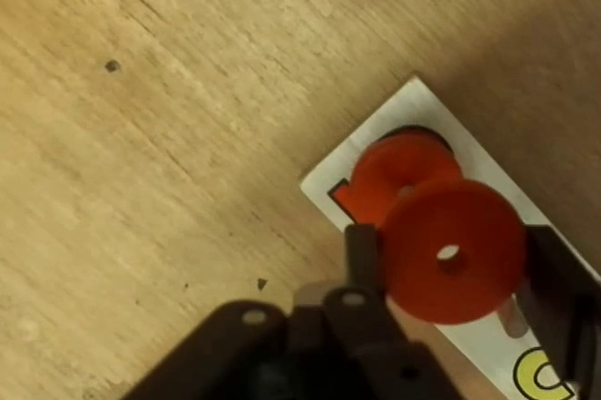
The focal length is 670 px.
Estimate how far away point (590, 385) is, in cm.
12.4
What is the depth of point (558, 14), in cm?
21.5
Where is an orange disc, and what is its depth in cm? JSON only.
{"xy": [455, 230], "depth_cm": 15.8}
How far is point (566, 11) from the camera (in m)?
0.215
